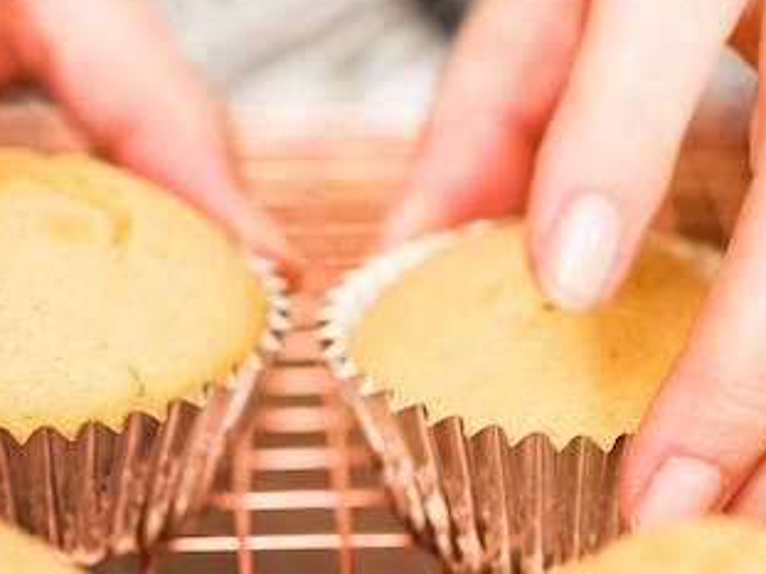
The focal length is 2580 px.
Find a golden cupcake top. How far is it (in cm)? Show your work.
Position in the image: (528, 341)
Edge pixels: (346, 346), (690, 326)
Apparent size = sqrt((690 - 346)^2 + (346 - 326)^2) = 345 px
Real size ≈ 6.0 cm
Depth = focal length * real size / apparent size = 2580 * 6.0 / 345 = 44.9 cm
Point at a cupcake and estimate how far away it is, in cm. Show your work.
Position in the image: (94, 348)
Edge pixels: (50, 156), (134, 550)
Apparent size = sqrt((134 - 50)^2 + (550 - 156)^2) = 403 px
Real size ≈ 7.0 cm
Depth = focal length * real size / apparent size = 2580 * 7.0 / 403 = 44.8 cm
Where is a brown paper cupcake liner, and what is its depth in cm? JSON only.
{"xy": [119, 464], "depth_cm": 44.1}
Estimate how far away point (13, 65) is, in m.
0.523
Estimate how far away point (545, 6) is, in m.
0.491
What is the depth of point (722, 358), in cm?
39.8
